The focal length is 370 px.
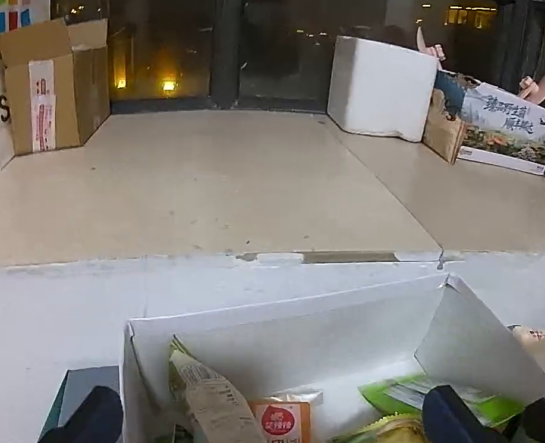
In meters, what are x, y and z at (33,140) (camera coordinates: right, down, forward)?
(-0.382, -0.148, 0.492)

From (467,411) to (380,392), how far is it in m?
0.266

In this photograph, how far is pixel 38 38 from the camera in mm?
408

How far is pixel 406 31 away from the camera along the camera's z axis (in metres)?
0.741

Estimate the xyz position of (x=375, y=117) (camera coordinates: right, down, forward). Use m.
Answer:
(0.187, -0.196, 0.639)

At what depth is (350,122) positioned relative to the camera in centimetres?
64.1

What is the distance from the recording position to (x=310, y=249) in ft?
1.007

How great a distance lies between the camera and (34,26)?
0.393 meters

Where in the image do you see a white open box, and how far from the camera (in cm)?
(282, 341), 27.6 cm

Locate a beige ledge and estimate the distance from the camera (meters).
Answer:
(193, 192), 0.384 meters

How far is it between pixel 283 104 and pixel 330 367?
0.610 m

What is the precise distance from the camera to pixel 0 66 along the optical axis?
420 mm

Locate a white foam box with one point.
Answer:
[380,85]

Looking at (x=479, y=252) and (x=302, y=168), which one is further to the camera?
(x=302, y=168)

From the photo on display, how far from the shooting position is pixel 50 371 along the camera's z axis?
312 millimetres

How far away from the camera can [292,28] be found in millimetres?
717

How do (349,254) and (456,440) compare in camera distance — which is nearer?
(456,440)

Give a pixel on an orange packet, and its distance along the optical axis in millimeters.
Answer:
[285,442], 235 millimeters

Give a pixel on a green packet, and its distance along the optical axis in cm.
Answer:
[390, 396], 30.7 cm

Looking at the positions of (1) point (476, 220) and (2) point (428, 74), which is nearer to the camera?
(1) point (476, 220)

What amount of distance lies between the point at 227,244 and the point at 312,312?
0.089 m

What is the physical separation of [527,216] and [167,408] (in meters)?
0.527

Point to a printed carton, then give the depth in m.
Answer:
(508, 127), 0.600 m
